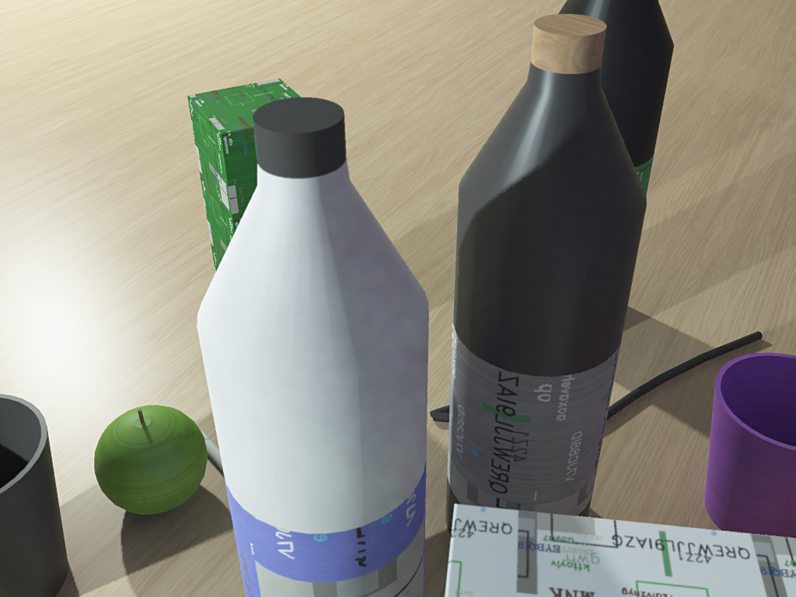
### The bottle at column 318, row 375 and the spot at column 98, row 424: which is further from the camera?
Farther: the spot at column 98, row 424

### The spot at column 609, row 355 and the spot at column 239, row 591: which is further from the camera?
Farther: the spot at column 239, row 591

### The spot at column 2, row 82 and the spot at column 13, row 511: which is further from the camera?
Farther: the spot at column 2, row 82

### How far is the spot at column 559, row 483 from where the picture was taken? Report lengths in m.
The camera is 0.450 metres from the spot at column 559, row 483.

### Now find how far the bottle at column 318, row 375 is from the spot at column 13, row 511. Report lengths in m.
0.231 metres

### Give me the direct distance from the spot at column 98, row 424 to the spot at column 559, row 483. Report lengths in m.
About 0.338 metres.

